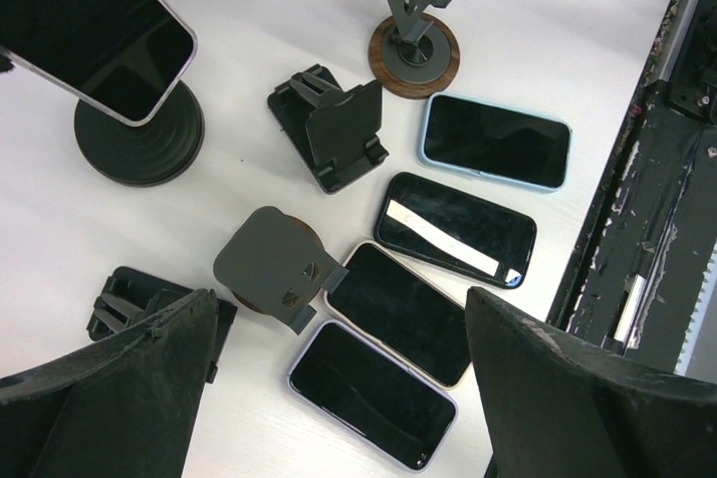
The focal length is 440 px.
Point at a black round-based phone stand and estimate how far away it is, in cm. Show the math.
Location: (142, 155)
Edges: (81, 150), (203, 127)
Apparent size = √((203 − 81)² + (150 − 127)²) = 124 px
Real size ≈ 11.0 cm
Distance from the camera = focal length × real size / apparent size = 440 × 11.0 / 124 = 39.0 cm
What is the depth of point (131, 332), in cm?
10.2
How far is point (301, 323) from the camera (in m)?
0.357
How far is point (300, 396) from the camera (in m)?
0.381
